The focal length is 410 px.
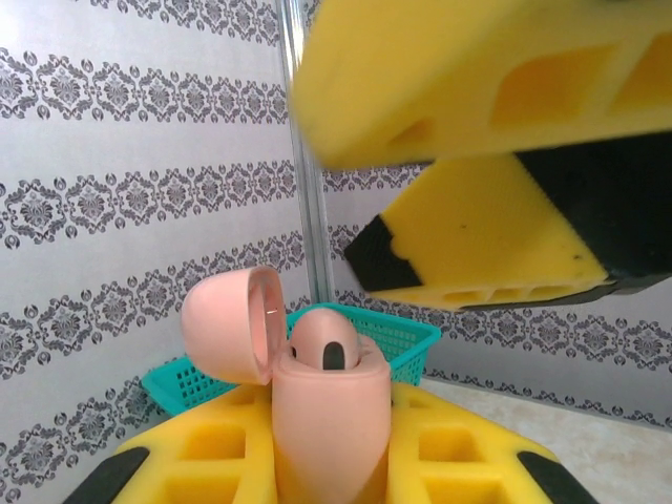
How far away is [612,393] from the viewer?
23.01 inches

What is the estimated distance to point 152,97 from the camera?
1.826 ft

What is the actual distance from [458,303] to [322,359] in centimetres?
5.7

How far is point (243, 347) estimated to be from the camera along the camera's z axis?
0.068 metres

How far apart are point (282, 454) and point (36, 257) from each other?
19.86 inches

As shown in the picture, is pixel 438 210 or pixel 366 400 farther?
pixel 438 210

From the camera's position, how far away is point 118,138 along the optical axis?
0.522 metres

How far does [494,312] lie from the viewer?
2.170 feet

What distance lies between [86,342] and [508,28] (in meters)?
0.572

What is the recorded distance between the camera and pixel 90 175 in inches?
19.55

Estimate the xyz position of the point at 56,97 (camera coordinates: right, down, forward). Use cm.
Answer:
(-31.0, -18.0, 46.3)

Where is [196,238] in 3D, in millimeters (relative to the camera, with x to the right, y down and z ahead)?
(-199, -25, 623)

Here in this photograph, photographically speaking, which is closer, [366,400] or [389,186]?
[366,400]

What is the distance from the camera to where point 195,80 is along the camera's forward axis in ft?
1.998

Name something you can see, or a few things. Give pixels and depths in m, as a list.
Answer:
- pale pink charging case (331,421): 0.060 m

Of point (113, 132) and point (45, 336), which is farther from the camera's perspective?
point (113, 132)

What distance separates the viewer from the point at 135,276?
548mm

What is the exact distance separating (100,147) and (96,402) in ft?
1.038
